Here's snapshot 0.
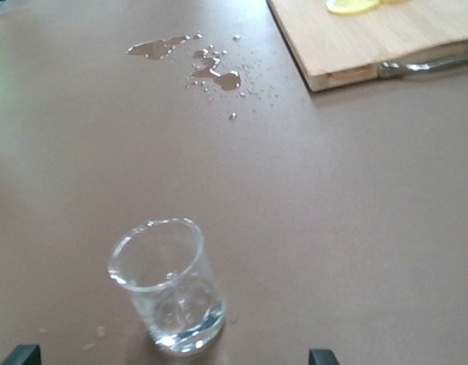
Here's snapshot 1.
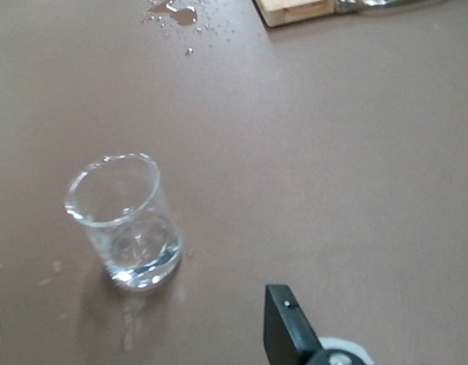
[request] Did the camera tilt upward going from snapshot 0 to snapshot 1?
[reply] no
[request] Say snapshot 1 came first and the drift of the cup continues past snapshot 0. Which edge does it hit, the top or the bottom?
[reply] the bottom
